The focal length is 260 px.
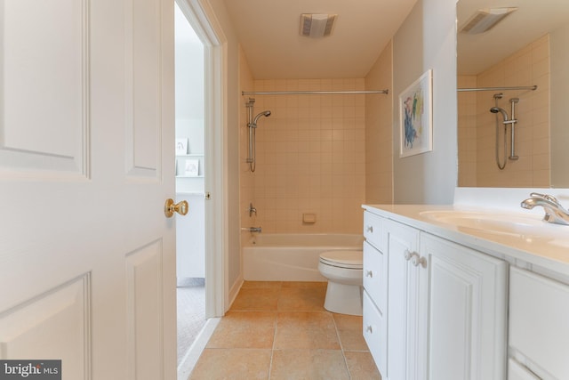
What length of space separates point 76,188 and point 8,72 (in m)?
0.19

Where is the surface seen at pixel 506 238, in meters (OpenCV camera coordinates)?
(0.49, 0.11, 0.58)

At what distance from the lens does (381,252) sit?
48.0 inches

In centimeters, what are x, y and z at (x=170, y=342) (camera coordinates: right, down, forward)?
(-39, 52, 91)

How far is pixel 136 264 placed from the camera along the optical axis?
0.69 m

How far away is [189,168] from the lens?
3502 millimetres

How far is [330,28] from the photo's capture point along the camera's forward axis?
2.25 meters

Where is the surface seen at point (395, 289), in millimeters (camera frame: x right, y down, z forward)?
(443, 398, 1055)

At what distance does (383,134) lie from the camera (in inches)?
108

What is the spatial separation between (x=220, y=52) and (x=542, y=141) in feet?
6.22

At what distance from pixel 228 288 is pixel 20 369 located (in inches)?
71.1

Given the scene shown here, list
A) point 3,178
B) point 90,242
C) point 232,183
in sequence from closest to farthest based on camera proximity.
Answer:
1. point 3,178
2. point 90,242
3. point 232,183

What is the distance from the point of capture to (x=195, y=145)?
11.6 feet

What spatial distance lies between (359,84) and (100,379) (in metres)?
3.58

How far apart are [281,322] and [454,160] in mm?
1545

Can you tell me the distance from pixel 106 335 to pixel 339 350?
4.59ft

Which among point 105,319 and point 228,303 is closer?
point 105,319

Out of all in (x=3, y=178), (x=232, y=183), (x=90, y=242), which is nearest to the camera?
(x=3, y=178)

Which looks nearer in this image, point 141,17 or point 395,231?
point 141,17

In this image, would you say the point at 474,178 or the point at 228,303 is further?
the point at 228,303

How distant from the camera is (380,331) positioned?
1.22 meters

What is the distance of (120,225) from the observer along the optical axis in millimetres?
606

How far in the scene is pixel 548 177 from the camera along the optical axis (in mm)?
983
